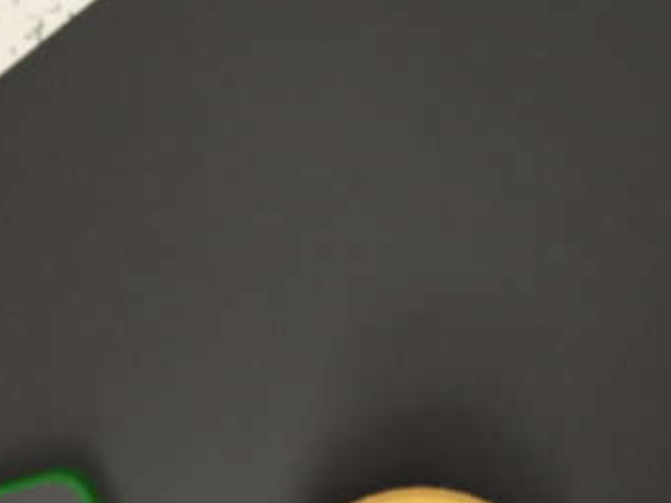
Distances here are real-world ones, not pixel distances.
The distance of the point at (162, 230) from the point at (469, 103) is about 0.10 meters.
The distance of the point at (218, 422) from the point at (605, 105) is about 0.15 meters.
The distance of the point at (220, 76) from the point at (4, 220) is about 0.08 meters.
The distance between the camera and the point at (162, 230) comes out to 0.19 meters.
The image puts the point at (4, 220) at a depth of 0.19 meters.
From the lens, the point at (469, 103) is about 0.19 meters away.
